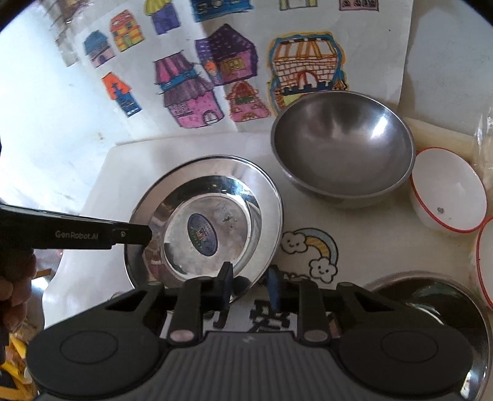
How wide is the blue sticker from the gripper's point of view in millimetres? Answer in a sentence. The real width of the blue sticker is roughly 23 millimeters.
